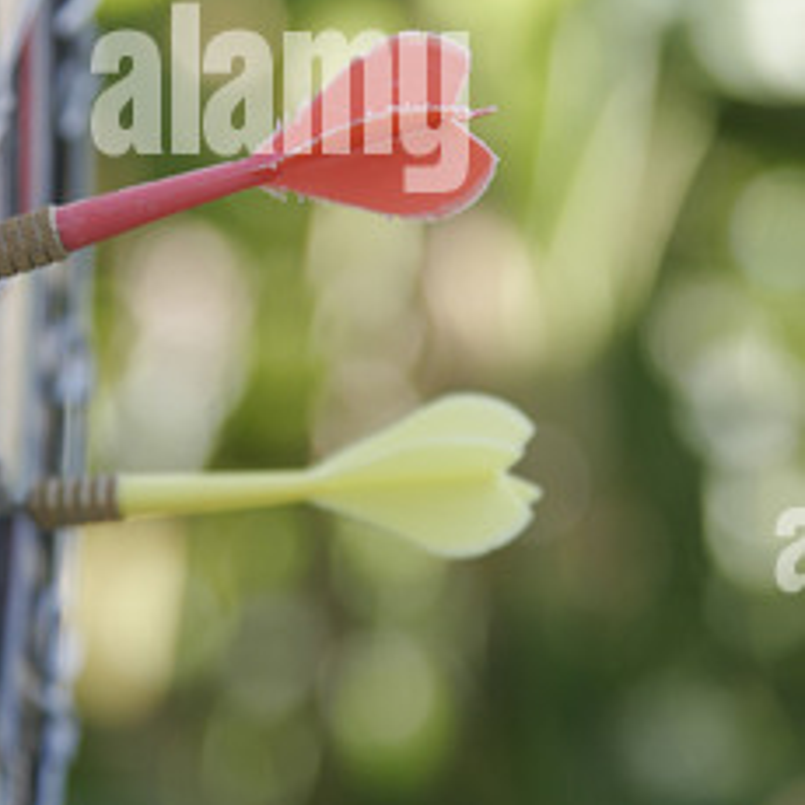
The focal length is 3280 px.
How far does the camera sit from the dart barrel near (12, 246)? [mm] Approximately 563 millimeters.
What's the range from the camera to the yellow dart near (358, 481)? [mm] About 613 millimeters.
